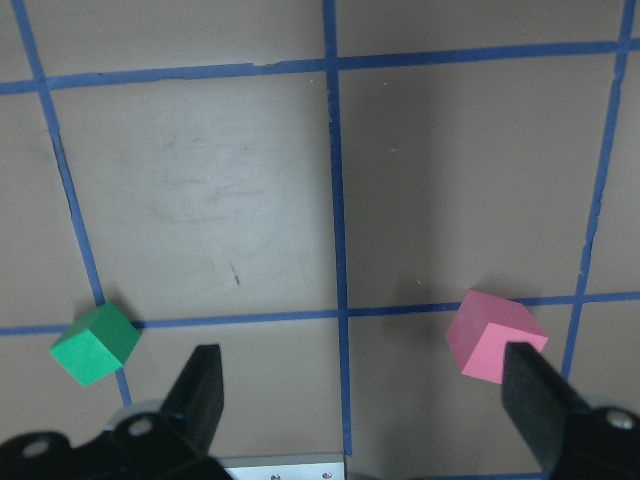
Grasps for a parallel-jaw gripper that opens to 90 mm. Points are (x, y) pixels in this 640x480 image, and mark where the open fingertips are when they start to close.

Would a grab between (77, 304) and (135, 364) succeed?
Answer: Yes

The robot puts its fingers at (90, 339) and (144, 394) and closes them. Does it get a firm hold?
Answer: No

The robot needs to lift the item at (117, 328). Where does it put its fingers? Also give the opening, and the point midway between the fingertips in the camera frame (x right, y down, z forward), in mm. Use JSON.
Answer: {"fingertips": [[70, 308], [126, 369]], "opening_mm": 85, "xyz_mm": [-230, 102, 470]}

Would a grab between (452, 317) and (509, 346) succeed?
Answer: Yes

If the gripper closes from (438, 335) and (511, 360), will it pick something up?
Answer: Yes

